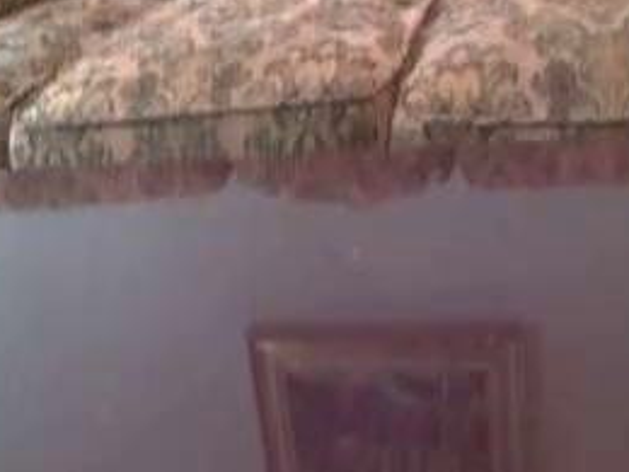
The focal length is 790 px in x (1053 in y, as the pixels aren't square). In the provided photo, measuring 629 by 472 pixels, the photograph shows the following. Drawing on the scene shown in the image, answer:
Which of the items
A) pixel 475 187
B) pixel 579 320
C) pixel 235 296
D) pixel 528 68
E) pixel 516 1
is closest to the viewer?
pixel 579 320

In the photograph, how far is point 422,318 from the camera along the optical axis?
0.46 metres

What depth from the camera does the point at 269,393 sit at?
429 millimetres

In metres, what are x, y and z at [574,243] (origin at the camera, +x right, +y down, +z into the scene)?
(0.170, 0.003, 0.499)

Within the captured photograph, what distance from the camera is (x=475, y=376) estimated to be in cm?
41.0

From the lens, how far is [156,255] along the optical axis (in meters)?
0.58

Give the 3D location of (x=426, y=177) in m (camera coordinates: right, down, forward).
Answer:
(0.090, -0.035, 0.620)

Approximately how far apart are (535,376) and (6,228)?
0.45m

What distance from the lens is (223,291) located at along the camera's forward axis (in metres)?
0.52

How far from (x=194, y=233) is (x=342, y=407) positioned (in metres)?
0.23

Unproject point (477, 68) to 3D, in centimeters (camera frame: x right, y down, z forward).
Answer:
(20.8, -15.9, 98.8)

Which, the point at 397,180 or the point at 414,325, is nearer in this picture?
the point at 414,325

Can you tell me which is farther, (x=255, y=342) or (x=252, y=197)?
(x=252, y=197)

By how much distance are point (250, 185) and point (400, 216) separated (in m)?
0.15

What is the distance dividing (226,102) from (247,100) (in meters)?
0.03

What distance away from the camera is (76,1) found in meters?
1.62

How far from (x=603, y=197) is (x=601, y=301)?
0.12 m

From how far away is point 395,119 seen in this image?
3.264ft

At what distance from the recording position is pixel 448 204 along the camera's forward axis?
1.890ft

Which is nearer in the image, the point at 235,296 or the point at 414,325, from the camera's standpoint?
the point at 414,325

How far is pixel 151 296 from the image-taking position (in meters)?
0.54

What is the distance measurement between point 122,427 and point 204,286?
4.84 inches

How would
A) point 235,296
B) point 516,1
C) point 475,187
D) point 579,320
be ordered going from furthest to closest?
1. point 516,1
2. point 475,187
3. point 235,296
4. point 579,320
